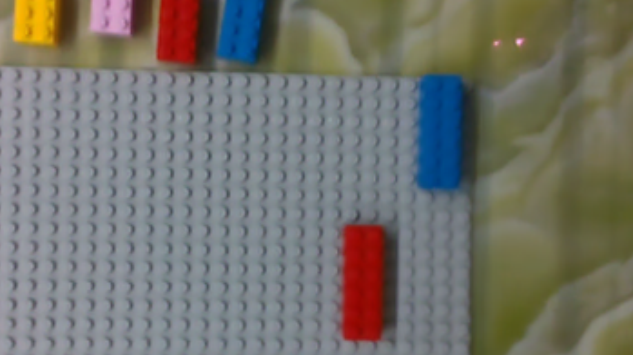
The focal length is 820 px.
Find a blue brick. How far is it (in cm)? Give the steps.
Pixel: (441, 131)
Endpoints: (440, 75), (440, 189)
Size in the image = 189 − 75 = 114 px
Real size ≈ 4.8 cm
Distance = focal length × real size / size in the image = 820 × 4.8 / 114 = 34.5 cm
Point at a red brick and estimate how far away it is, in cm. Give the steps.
Pixel: (363, 281)
Endpoints: (362, 339), (364, 225)
Size in the image = √((364 − 362)² + (339 − 225)²) = 114 px
Real size ≈ 4.8 cm
Distance = focal length × real size / size in the image = 820 × 4.8 / 114 = 34.5 cm
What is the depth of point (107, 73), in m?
0.340
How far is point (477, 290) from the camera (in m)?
0.351
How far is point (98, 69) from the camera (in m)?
0.342
